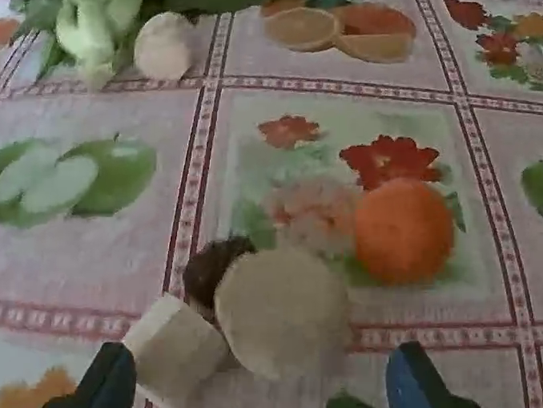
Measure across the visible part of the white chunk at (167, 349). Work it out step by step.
True size ≈ 2.5 cm
Endpoints: (137, 321), (201, 381)
Size in pixels = sqrt((201 - 137)^2 + (381 - 321)^2) = 88 px
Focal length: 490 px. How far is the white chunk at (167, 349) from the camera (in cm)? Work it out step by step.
Depth = focal length * true size / size in pixels = 490 * 2.5 / 88 = 13.9 cm
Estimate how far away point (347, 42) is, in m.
0.248
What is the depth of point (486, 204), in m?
0.185
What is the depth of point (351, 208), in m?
0.183
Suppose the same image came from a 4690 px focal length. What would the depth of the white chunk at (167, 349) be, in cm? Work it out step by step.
Depth = focal length * true size / size in pixels = 4690 * 2.5 / 88 = 133.2 cm
